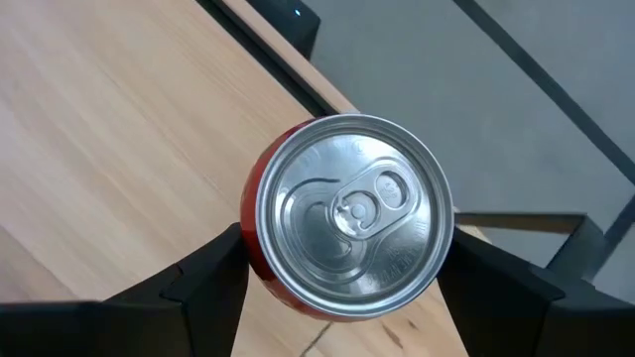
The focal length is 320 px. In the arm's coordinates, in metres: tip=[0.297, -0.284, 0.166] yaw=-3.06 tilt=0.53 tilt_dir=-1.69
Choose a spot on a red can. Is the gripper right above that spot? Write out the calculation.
Red can: at (346, 217)
Spot straight below the gripper: (346, 235)
Offset right in the image ≈ -0.005 m
Offset up in the image ≈ 0.005 m
Image right, in the arm's axes = (cos(yaw), sin(yaw)) = (cos(-3.06), sin(-3.06)) = (-0.997, -0.082)
Image up, in the arm's axes = (-sin(yaw), cos(yaw)) = (0.082, -0.997)
Move = offset right × image right + offset up × image up = -0.005 × (-0.997, -0.082) + 0.005 × (0.082, -0.997) = (0.005, -0.005) m
Target = tip + move = (0.297, -0.284) + (0.005, -0.005) = (0.302, -0.289) m
Length of the move = √(0.005² + (-0.005)²) = 0.007 m
Lined up (within 0.02 m)? 0.007 < 0.02, so yes
